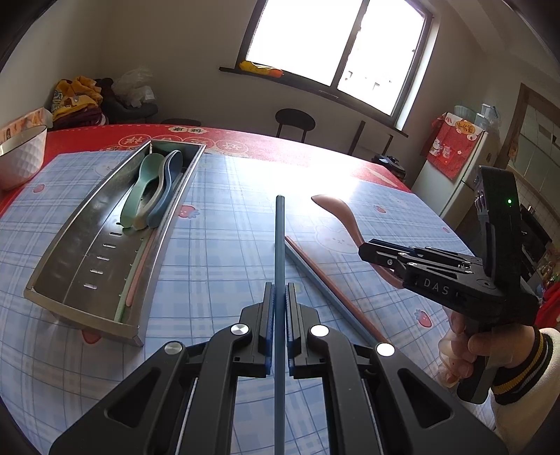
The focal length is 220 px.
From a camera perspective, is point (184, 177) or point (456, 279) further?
point (184, 177)

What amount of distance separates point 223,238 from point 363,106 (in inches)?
67.14

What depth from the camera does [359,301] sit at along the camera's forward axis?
0.649ft

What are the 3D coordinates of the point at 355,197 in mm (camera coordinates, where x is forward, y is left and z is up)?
(405, -153, 71)

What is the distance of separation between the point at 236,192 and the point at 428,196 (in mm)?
1905

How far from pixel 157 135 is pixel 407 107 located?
1915mm

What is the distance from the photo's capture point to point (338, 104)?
1231 millimetres

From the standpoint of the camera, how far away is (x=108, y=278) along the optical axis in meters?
0.13

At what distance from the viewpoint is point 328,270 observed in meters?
0.22

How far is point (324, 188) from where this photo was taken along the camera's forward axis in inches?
15.21

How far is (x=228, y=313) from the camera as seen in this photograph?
152mm

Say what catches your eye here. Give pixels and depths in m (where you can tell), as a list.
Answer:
- white bowl (21, 158)
- spoon (336, 212): 0.223 m
- steel tray (70, 266)
- fridge (434, 185): 1.492 m
- long blue chopstick (279, 228)
- chair (295, 123): 1.172 m

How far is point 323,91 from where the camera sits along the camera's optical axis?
1156 mm

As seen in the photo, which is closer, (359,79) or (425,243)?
(425,243)

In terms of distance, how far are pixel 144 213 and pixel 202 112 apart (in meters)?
1.13

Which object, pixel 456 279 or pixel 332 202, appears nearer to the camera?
pixel 456 279

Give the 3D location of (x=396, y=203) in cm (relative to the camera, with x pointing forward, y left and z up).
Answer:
(46.7, -28.8, 7.2)

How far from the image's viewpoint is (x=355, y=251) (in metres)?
0.26
